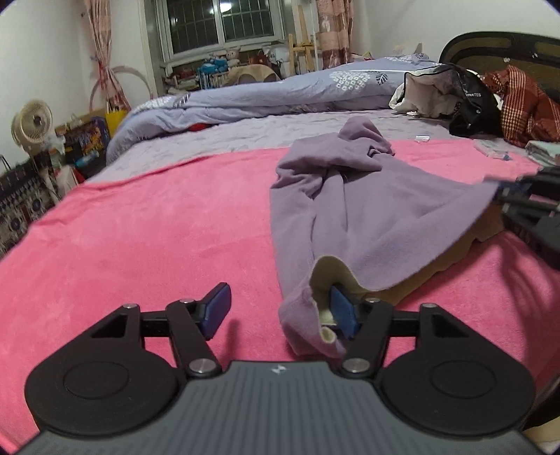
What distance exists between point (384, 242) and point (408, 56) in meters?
1.554

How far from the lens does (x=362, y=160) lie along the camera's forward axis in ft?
1.185

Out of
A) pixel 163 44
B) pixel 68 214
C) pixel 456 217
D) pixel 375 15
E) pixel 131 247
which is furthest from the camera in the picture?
pixel 163 44

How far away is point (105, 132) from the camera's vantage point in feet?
5.341

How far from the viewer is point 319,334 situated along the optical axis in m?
0.121

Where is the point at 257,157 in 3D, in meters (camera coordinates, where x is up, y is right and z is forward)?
(0.149, -0.050, 0.531)

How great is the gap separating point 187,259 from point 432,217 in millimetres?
218

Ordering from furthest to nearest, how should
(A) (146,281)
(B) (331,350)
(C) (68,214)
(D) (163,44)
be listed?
(D) (163,44) > (C) (68,214) > (A) (146,281) > (B) (331,350)

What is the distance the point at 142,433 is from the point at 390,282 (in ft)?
0.496

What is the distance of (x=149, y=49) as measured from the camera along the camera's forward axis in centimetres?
186.3

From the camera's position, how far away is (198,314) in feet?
0.335

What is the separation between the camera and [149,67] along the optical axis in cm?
191.4

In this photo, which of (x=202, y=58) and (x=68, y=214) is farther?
(x=202, y=58)

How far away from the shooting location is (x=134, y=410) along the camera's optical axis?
39mm

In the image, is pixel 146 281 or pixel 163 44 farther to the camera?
pixel 163 44

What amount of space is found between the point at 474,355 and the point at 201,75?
3178 millimetres

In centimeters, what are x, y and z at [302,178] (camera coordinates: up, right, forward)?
(6.9, 2.8, 35.5)

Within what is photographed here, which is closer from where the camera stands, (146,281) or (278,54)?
(146,281)

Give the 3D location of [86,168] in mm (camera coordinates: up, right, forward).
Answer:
(425, -1366, 1428)

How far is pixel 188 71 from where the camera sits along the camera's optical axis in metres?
2.498

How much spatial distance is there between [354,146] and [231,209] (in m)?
0.264

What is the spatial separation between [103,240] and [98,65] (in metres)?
2.586

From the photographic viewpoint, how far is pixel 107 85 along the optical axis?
5.864 ft
